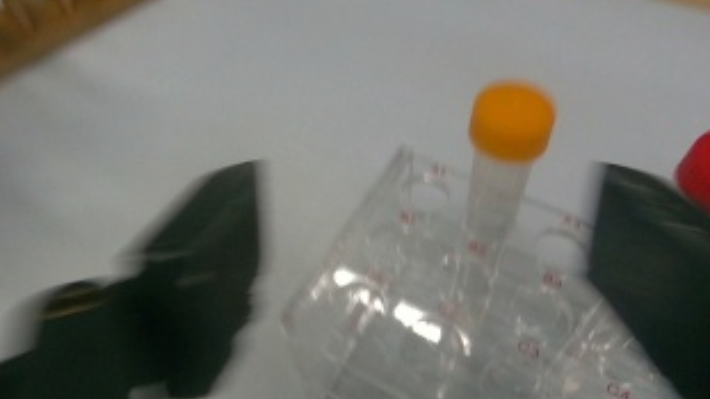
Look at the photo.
(1) depth of the orange cap
I need it in m. No need to be exact.
Solution: 0.12
(2) Any idea how wide the orange cap is? I need it in m. No need to be exact.
Solution: 0.02
